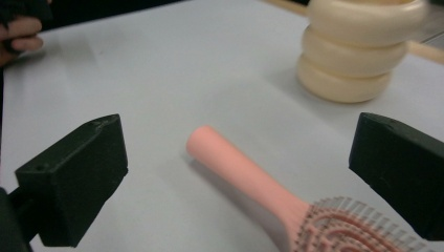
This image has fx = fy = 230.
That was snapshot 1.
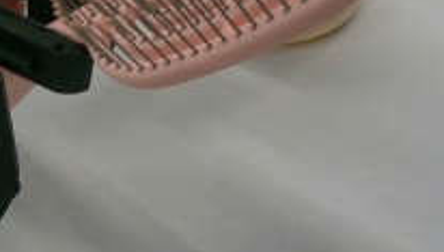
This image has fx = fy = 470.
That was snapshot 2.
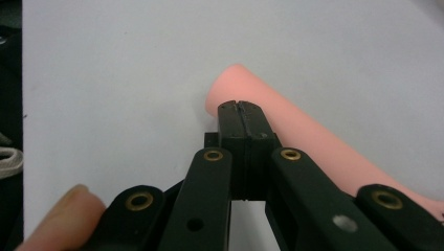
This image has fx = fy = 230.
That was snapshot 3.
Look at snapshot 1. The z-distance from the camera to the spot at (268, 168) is 196 mm.
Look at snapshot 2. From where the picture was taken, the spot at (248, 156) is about 258 mm away.
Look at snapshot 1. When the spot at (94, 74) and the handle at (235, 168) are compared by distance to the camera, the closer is the handle at (235, 168).
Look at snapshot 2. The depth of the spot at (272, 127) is 268 mm.
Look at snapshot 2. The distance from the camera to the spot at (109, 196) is 260 mm.
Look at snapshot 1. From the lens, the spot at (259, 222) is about 164 mm away.
